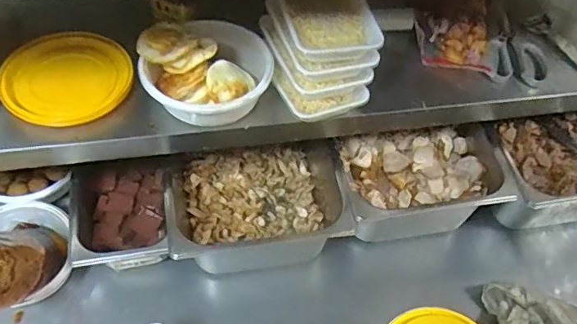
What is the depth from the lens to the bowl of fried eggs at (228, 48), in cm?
65.9
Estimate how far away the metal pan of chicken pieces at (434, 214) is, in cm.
83.7
